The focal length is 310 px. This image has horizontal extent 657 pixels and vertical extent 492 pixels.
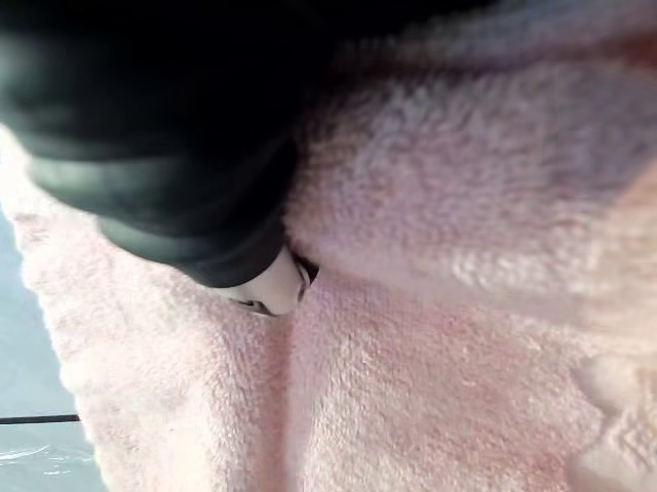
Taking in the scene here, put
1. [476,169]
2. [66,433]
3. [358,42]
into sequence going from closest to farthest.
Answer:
[358,42]
[476,169]
[66,433]

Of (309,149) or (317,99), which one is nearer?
(317,99)

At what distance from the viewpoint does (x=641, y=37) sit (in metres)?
0.064

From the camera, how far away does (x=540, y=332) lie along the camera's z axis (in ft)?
0.423

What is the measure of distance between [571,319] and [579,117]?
0.228 ft

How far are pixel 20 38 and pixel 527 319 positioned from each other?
0.505ft

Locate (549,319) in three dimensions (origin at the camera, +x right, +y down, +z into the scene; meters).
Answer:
(0.086, 0.023, 0.115)

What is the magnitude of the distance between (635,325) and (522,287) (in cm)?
3.8

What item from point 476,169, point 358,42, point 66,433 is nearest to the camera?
point 358,42

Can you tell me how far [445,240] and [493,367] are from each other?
0.073 meters

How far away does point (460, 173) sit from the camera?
93 millimetres

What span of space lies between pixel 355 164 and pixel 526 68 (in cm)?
5.0

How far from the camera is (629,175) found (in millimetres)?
75

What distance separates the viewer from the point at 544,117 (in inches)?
3.15

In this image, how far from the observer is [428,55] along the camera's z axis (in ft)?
0.220

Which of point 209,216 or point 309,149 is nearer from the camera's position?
point 209,216

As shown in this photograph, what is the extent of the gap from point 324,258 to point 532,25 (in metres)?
0.085

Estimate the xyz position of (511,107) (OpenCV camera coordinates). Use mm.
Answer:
(51, -40, 83)

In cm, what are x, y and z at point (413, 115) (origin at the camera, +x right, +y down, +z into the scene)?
(2.8, -4.2, 9.3)

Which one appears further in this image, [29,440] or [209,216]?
[29,440]

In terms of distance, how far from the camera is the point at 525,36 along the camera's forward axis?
0.071 meters

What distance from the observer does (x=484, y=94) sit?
8.4 cm

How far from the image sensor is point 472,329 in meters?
0.130
